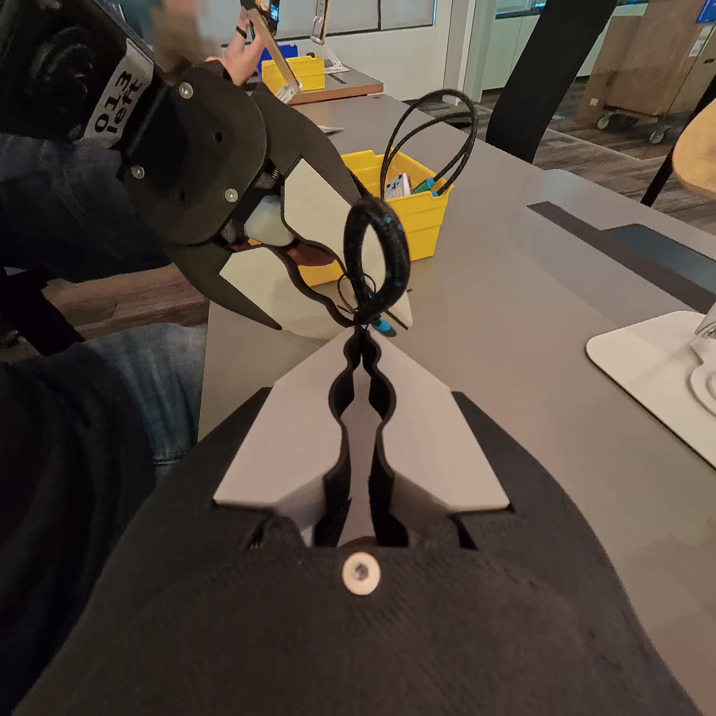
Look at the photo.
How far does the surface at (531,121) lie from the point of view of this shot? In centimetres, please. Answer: approximately 97.2 centimetres
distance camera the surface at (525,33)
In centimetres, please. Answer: approximately 400.4 centimetres
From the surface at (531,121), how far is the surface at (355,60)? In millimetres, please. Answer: approximately 4273 millimetres
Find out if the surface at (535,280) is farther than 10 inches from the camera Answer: yes
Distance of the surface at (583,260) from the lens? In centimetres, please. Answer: approximately 45.2 centimetres
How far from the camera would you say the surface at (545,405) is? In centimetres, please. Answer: approximately 29.4 centimetres
